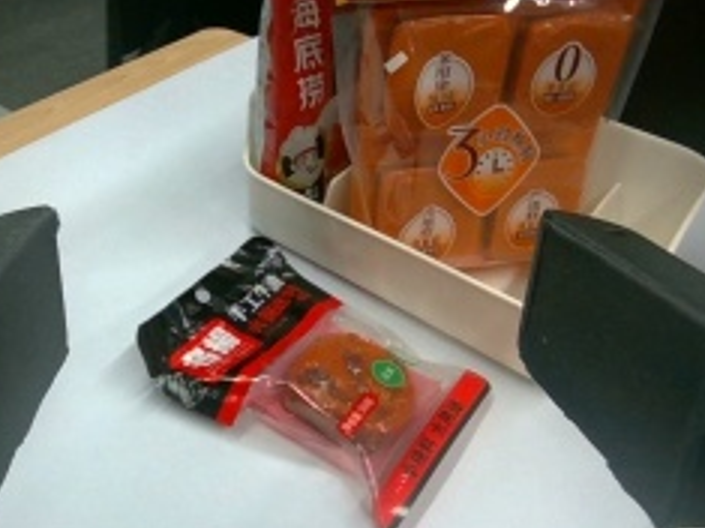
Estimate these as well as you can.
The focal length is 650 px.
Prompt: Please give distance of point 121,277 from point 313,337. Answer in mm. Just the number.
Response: 122

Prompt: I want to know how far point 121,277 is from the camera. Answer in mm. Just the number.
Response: 366

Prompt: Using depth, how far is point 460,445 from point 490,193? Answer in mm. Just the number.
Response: 140

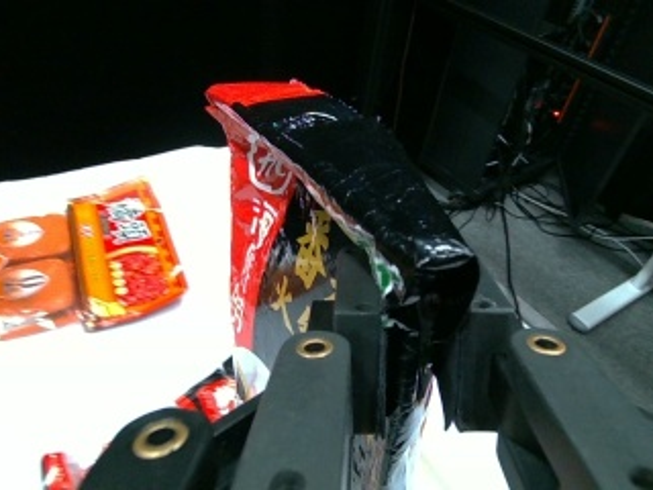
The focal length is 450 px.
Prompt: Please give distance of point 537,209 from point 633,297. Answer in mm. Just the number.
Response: 534

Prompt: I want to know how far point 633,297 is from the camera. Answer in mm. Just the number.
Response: 1436

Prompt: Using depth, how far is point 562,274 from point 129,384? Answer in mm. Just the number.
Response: 1546

